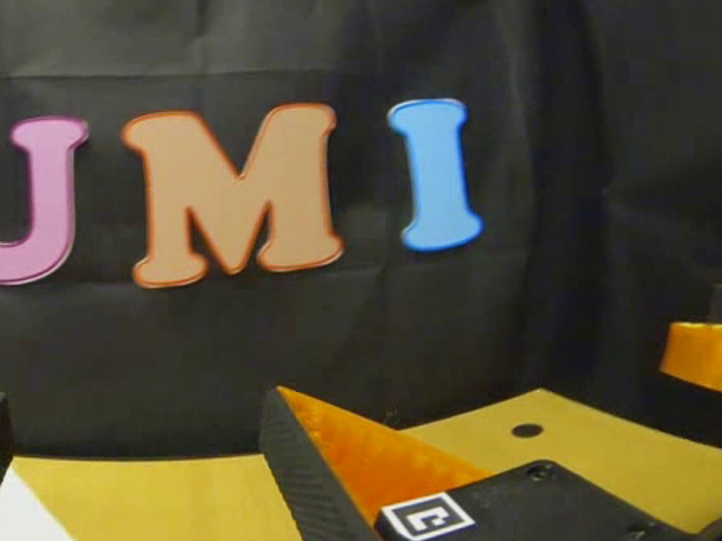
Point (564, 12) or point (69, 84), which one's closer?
Pretty sure it's point (69, 84).
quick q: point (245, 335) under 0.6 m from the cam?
No.
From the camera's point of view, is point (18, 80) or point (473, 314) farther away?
Looks like point (473, 314).
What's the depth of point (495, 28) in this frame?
Around 0.904 m.
